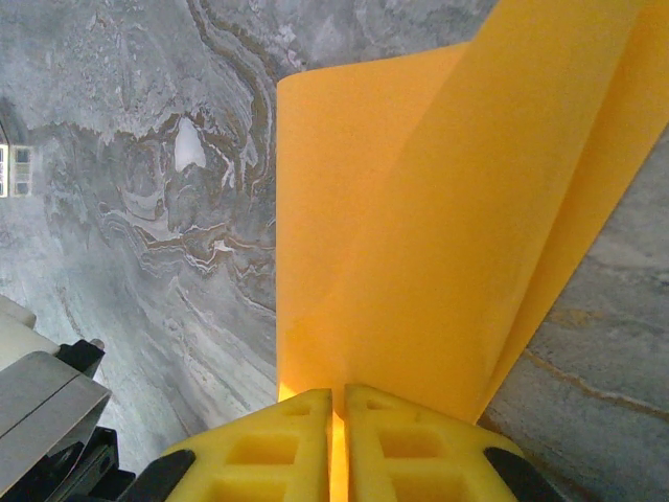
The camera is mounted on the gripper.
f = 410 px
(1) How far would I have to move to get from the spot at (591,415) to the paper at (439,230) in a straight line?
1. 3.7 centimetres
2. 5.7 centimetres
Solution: 1. 3.7 centimetres
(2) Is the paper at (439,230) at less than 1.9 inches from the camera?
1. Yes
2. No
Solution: 2. No
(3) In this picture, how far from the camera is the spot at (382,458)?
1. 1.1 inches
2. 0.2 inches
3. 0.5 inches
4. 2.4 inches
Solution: 4. 2.4 inches
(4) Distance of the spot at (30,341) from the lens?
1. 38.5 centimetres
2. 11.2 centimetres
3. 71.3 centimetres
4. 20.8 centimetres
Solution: 2. 11.2 centimetres
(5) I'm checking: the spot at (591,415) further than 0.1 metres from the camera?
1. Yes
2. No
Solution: 2. No
